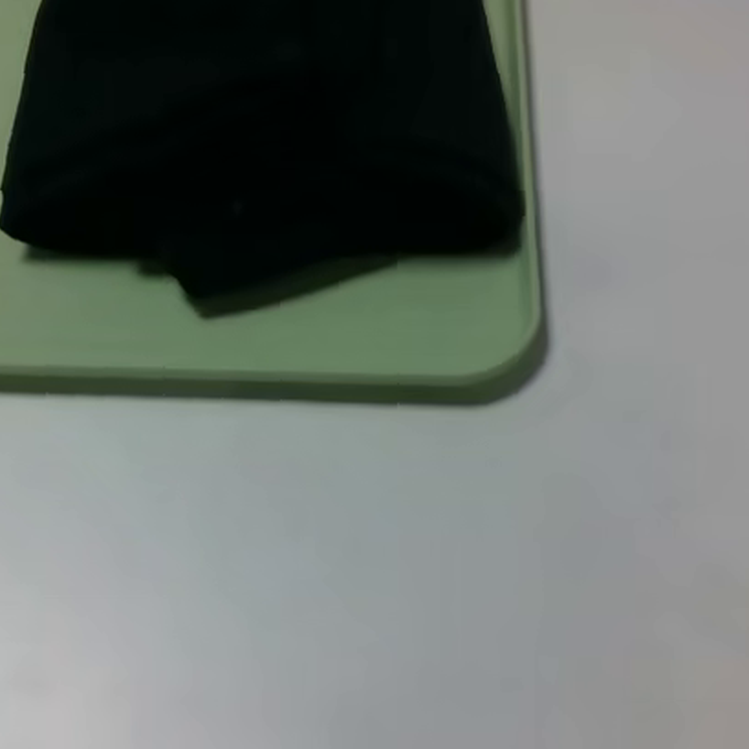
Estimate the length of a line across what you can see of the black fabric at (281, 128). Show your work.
True span ≈ 18.8 cm
Edge pixels: (15, 128), (508, 128)
Span in pixels = 508 - 15 = 493 px
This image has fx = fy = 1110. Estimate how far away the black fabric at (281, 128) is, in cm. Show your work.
Depth = focal length × true span / span in pixels = 1110 × 18.8 / 493 = 42.3 cm
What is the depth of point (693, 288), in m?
0.428
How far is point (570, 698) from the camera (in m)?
0.351
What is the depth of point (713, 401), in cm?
40.3
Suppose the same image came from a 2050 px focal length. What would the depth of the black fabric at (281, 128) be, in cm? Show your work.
Depth = focal length × true span / span in pixels = 2050 × 18.8 / 493 = 78.2 cm
